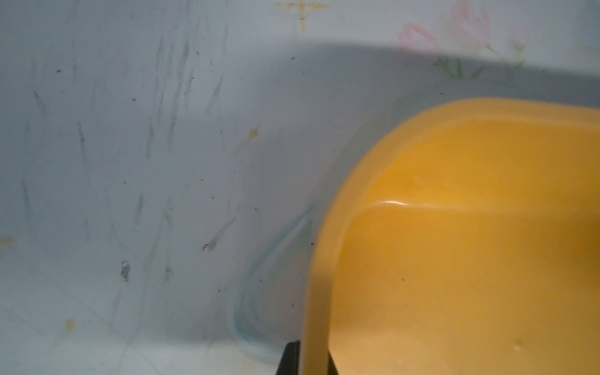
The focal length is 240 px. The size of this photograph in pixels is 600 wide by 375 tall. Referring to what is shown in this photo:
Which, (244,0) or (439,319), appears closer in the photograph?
(439,319)

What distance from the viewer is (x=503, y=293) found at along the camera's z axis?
0.405 ft

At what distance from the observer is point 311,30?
14.5 centimetres

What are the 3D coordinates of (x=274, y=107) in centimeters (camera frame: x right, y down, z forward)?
(-1.4, -4.1, 13.6)

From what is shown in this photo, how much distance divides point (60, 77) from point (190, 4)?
2.99 inches

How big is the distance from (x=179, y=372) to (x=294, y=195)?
9.9 centimetres

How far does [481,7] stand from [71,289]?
0.27m

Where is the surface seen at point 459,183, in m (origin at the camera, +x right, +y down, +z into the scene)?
(0.084, -0.001, 0.123)

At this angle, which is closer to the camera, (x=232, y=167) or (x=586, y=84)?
(x=232, y=167)

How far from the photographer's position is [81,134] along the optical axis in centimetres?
12.7

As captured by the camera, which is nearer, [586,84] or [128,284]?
[128,284]

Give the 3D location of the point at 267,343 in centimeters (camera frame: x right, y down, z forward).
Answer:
(-1.7, 7.4, 11.4)

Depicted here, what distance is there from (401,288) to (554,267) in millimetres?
92

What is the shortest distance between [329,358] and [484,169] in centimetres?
11.1

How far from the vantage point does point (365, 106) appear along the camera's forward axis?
139 mm

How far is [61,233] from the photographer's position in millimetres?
118

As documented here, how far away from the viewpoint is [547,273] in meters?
0.13

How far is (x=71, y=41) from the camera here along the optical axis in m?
0.14

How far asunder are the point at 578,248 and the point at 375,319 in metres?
0.13

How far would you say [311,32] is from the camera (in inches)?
5.69

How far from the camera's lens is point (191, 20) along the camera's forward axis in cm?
14.1
